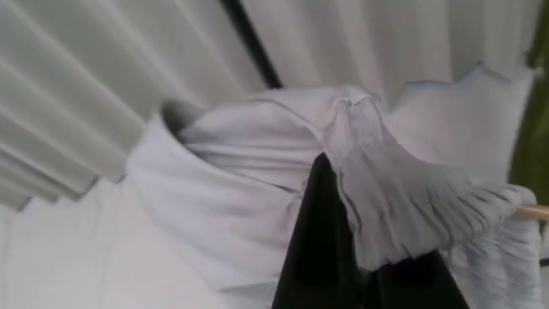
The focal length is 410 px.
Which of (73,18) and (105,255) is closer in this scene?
(73,18)

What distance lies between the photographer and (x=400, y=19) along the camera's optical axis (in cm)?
114.6

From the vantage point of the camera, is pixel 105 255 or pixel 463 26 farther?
pixel 105 255

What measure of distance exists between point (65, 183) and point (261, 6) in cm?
112.6

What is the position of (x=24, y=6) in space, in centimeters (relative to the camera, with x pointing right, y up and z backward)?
(-62.8, 37.3, -109.4)

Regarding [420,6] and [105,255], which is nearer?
[420,6]

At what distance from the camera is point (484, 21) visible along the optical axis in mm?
1226

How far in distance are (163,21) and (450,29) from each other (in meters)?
0.827

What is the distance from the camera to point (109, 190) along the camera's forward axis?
69.22 inches

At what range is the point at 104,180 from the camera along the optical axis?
1.799 metres

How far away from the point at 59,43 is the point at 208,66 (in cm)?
41.6

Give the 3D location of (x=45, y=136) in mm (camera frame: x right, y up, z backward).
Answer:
(-804, 60, -1510)

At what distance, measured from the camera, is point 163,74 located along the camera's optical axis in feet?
4.471

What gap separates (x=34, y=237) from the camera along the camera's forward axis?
5.797ft

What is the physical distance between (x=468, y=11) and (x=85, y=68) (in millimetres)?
1148

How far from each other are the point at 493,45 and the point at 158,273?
54.04 inches

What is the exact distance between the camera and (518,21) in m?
1.150

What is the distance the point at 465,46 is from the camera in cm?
126.6

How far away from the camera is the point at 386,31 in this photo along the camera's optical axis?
1.173 meters

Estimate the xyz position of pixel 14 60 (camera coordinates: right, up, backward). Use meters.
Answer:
(-0.733, 0.265, -1.225)

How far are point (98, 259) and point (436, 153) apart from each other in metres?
1.289
